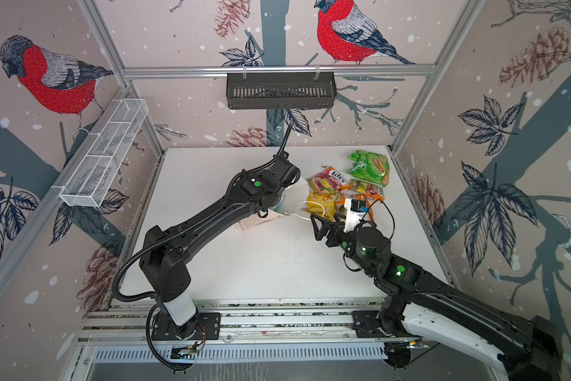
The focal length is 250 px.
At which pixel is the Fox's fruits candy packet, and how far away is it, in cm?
(331, 180), 106.2 cm
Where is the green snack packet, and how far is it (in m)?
(373, 166), 1.043 m
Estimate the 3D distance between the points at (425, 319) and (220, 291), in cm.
59.1
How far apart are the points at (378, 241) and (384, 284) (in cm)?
9.9
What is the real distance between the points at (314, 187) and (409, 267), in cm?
53.2
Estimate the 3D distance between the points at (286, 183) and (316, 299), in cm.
45.2
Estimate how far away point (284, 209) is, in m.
0.916
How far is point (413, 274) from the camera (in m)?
0.556
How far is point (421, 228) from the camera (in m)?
0.954
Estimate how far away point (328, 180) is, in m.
1.068
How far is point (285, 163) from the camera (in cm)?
59.8
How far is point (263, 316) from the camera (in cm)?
77.6
